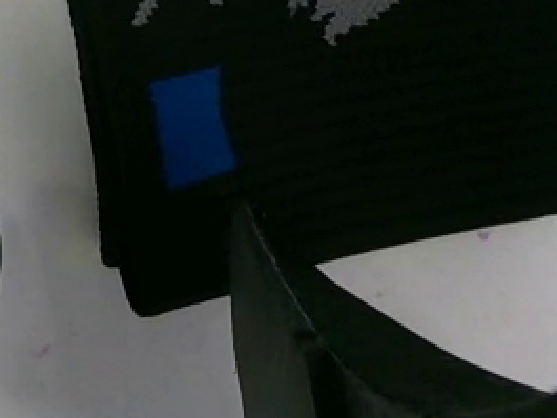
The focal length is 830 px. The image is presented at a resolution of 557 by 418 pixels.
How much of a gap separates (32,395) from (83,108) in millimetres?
68

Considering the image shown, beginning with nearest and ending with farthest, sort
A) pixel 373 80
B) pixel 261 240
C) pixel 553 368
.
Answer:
pixel 261 240, pixel 373 80, pixel 553 368

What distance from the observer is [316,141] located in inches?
6.95

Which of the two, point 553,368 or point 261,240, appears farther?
point 553,368

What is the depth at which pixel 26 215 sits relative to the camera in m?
0.17

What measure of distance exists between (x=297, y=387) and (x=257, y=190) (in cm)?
9.2

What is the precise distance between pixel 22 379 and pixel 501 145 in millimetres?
119

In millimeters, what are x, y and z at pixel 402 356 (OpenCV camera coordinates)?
(12, 14, 87)

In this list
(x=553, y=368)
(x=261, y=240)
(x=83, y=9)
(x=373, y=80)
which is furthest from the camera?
(x=553, y=368)

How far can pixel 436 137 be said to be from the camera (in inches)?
7.33

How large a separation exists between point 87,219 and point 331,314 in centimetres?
8.9

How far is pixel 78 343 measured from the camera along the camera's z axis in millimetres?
184

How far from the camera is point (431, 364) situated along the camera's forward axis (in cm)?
8.5

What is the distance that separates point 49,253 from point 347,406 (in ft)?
0.39

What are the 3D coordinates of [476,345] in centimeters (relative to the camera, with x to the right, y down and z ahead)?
(4.8, 3.4, 22.2)

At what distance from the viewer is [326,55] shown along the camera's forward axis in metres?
0.17

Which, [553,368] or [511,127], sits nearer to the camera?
[511,127]

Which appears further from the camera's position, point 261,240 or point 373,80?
point 373,80

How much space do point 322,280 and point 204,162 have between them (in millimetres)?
66

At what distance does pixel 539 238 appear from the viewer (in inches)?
8.54

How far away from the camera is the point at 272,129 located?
0.566 ft

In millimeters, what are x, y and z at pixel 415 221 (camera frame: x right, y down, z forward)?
(30, 2, 197)

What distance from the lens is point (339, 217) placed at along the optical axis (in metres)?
0.19
